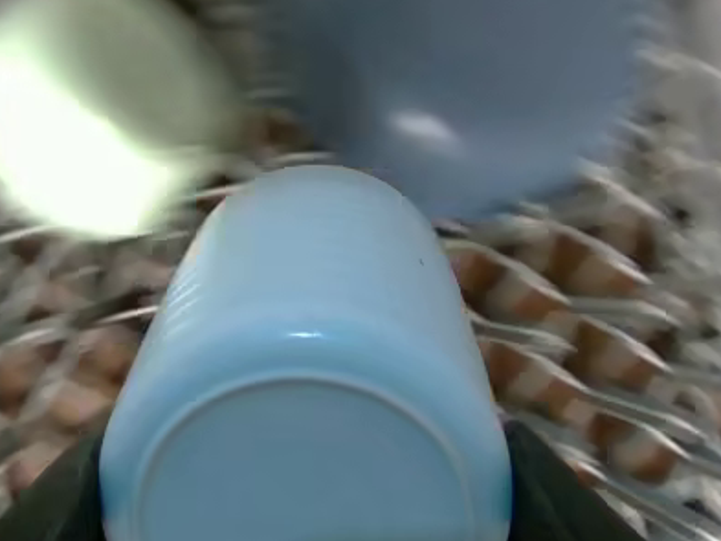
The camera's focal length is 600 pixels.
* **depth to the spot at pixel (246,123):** 33 centimeters
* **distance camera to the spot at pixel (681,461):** 37 centimeters
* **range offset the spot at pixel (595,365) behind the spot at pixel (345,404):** 29 centimeters
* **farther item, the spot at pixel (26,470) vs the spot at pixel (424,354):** the spot at pixel (26,470)
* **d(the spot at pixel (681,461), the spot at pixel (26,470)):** 38 centimeters
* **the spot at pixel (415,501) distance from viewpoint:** 8 centimeters
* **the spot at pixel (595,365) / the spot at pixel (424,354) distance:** 32 centimeters
